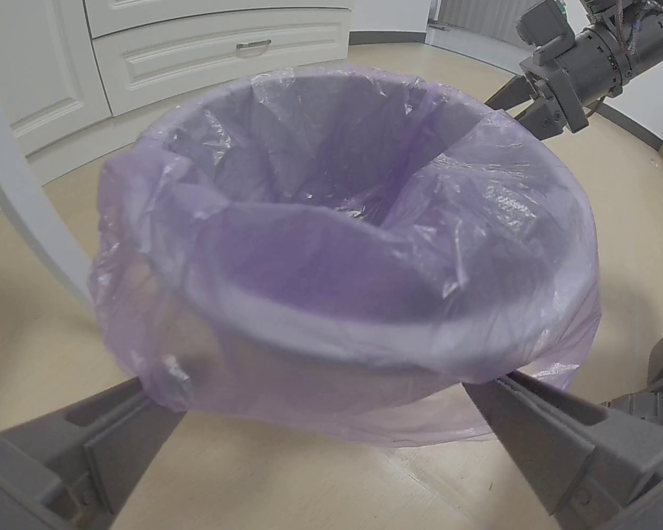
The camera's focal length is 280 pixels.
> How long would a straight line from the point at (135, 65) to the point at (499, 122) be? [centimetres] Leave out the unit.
69.7
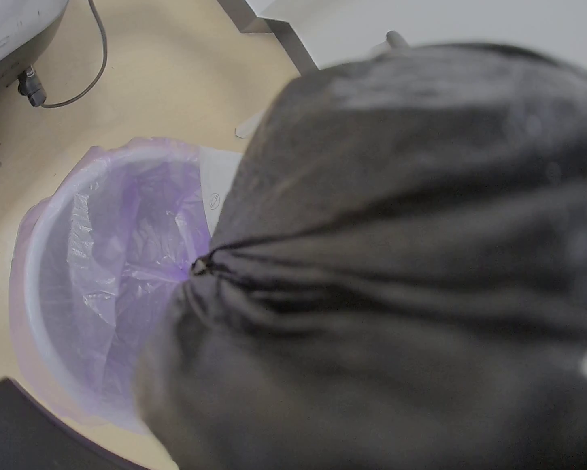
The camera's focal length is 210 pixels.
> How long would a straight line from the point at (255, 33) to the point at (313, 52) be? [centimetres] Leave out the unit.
27.9
